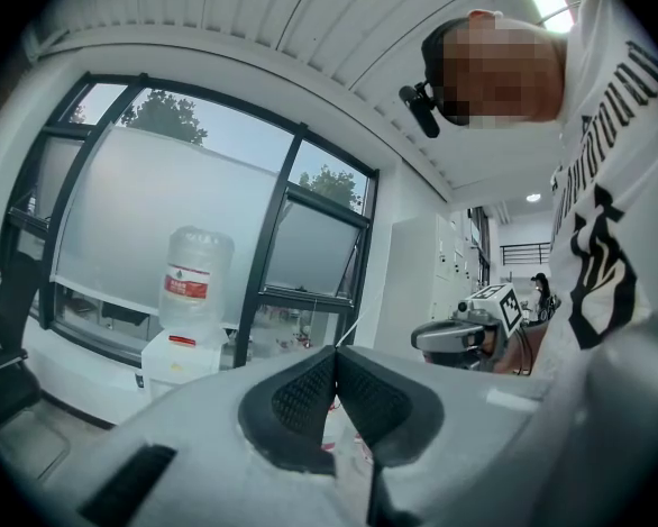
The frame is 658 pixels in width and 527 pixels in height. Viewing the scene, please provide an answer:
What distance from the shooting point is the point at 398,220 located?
146.8 cm

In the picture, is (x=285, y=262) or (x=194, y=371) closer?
(x=194, y=371)

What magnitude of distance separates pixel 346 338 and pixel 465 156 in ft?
8.00

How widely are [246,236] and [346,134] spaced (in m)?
1.32

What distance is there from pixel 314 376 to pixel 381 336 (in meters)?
1.34

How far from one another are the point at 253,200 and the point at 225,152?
0.48 m

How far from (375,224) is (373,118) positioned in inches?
41.45

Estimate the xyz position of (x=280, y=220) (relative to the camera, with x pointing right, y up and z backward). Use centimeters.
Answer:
(-36.8, 32.2, -123.2)

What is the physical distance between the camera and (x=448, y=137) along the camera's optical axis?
51.52 inches

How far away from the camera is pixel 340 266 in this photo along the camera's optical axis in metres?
1.66

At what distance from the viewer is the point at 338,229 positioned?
1.58 metres

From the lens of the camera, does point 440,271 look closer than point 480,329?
No

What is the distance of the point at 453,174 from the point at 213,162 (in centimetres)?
269.1

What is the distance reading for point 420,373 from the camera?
5.9cm

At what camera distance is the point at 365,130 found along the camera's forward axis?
135.6 centimetres

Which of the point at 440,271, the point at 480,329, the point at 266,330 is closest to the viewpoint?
the point at 480,329

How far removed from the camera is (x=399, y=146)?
59.42 inches

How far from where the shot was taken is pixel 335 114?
1194 mm

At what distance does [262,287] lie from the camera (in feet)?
3.74

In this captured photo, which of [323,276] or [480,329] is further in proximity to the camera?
[323,276]

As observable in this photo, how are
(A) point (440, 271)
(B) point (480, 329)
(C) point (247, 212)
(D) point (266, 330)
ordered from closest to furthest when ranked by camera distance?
(B) point (480, 329)
(A) point (440, 271)
(C) point (247, 212)
(D) point (266, 330)

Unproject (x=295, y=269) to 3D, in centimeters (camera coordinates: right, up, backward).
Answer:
(-28.3, -4.8, -143.0)

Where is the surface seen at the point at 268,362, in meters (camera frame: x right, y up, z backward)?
(-0.031, -0.050, -0.077)
